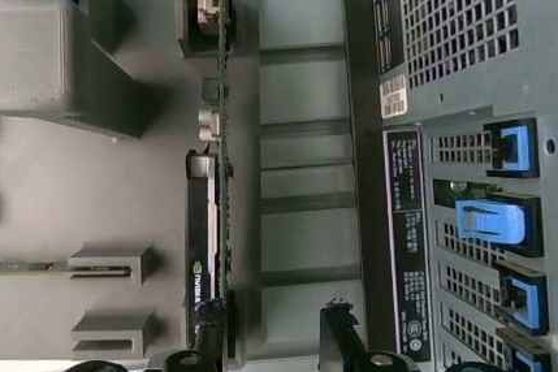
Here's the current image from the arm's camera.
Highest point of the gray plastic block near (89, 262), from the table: 3.2 cm
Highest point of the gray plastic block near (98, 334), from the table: 2.9 cm
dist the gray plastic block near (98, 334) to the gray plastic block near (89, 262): 3.7 cm
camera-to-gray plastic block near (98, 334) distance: 25.0 cm
